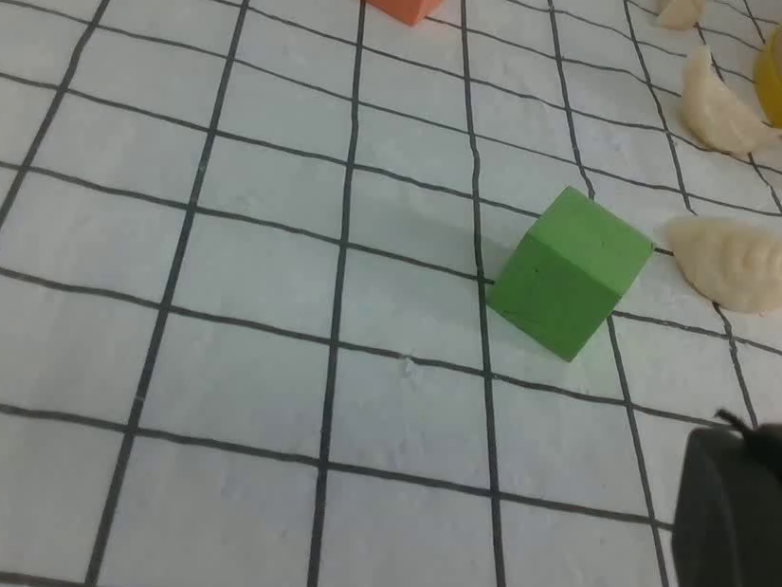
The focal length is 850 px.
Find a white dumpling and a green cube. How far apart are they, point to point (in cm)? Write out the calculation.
White dumpling: pixel (746, 265), depth ≈ 31.9 cm
Green cube: pixel (581, 253), depth ≈ 26.1 cm
Difference across the image ≈ 7.3 cm
Depth difference = 31.9 - 26.1 = 5.8 cm
Distance = √(difference across the image² + depth difference²) = √(7.3² + 5.8²) = 9.3 cm
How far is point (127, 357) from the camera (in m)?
0.22
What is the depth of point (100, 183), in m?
0.26
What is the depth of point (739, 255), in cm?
31.9
